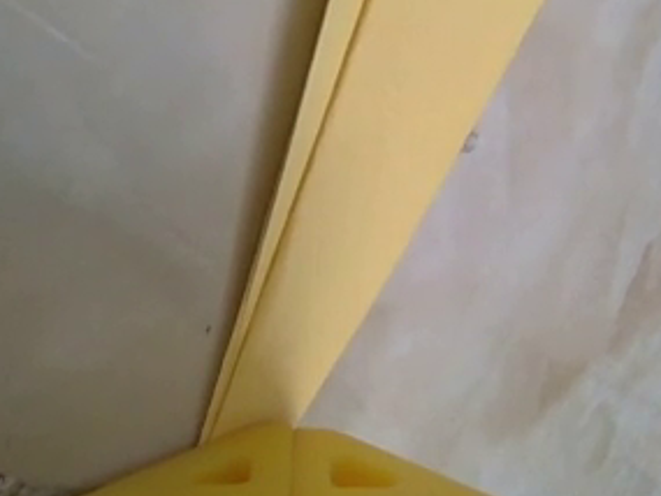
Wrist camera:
Question: Hey, which is nearer the camera, pixel [657, 149] or pixel [427, 54]? Answer in a sentence.
Answer: That would be pixel [427, 54].

Question: Hey, which is nearer the camera, pixel [423, 358] or pixel [156, 307]? Answer in a sentence.
Answer: That would be pixel [156, 307].

Question: Hey, which is nearer the camera, pixel [393, 439] or pixel [207, 124]? Answer in a sentence.
Answer: That would be pixel [207, 124].

